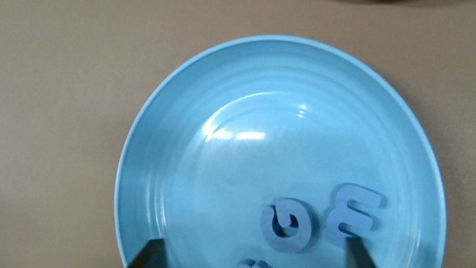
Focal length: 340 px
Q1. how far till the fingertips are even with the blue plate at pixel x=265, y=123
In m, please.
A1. 0.062

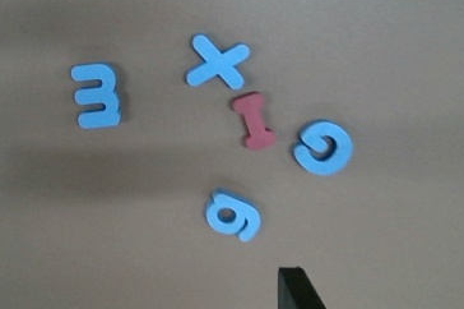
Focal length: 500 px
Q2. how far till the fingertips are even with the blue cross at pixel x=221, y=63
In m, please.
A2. 0.114

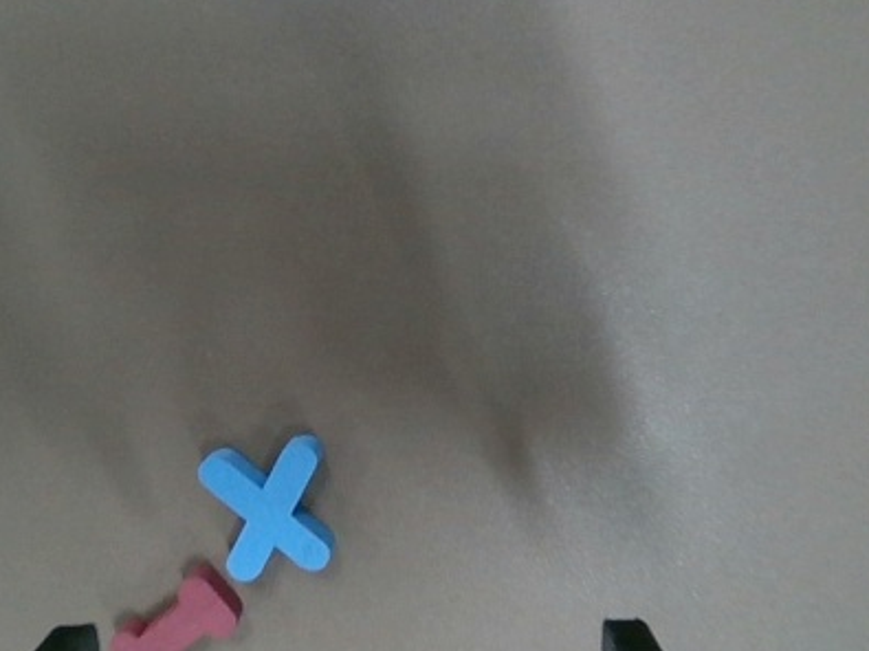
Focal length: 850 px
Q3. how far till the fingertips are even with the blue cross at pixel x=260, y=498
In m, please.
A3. 0.039

